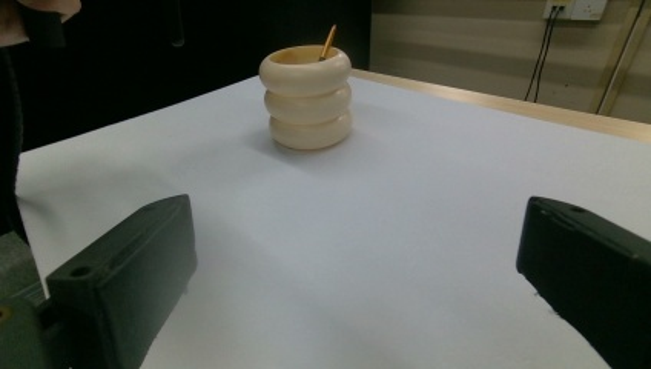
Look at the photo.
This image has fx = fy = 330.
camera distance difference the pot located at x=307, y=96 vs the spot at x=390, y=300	13 cm
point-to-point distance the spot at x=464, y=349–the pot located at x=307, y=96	26 cm
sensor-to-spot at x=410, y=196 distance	31 cm
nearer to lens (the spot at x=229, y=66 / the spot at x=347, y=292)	the spot at x=347, y=292
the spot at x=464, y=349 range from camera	19 cm
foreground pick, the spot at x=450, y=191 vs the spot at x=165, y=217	the spot at x=165, y=217
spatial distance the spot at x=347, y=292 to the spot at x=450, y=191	15 cm
